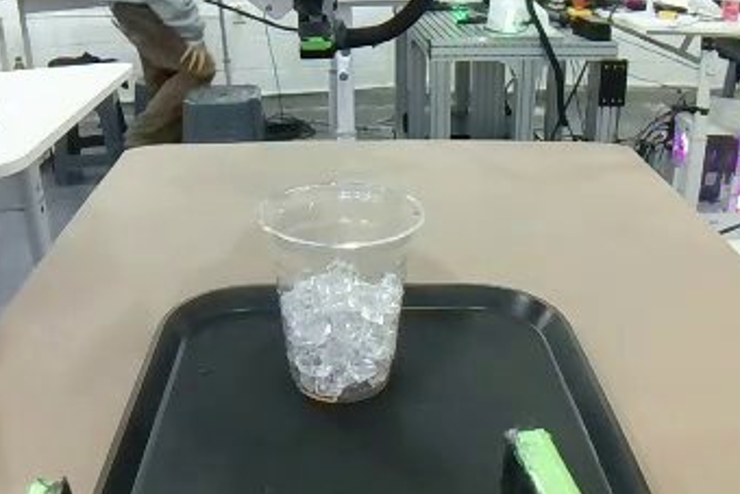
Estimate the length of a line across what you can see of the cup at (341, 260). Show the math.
Physical span ≈ 12.5 cm
Opposite edges: (341, 183), (341, 401)
Apparent span = 401 - 183 = 218 px
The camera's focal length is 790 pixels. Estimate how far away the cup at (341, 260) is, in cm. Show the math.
Depth = focal length * physical span / apparent span = 790 * 12.5 / 218 = 45.3 cm
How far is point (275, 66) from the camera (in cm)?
357.0
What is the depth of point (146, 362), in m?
0.467
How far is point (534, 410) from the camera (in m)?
0.423
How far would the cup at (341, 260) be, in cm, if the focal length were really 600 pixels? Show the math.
Depth = focal length * physical span / apparent span = 600 * 12.5 / 218 = 34.4 cm
